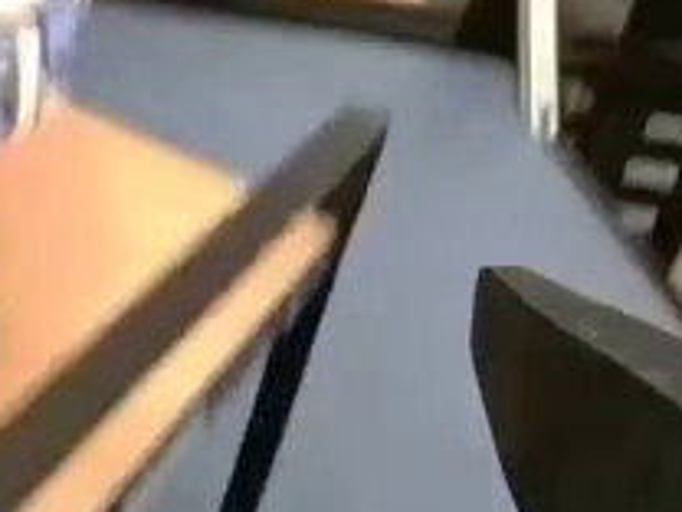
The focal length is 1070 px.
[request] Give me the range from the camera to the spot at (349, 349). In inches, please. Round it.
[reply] About 19 inches
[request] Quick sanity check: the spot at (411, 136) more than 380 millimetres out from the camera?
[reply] Yes
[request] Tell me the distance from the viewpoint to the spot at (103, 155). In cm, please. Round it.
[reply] About 27 centimetres
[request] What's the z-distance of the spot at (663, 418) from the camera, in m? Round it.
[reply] About 0.08 metres
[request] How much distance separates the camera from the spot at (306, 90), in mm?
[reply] About 718 millimetres
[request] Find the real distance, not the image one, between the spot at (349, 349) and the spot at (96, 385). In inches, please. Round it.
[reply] About 14 inches
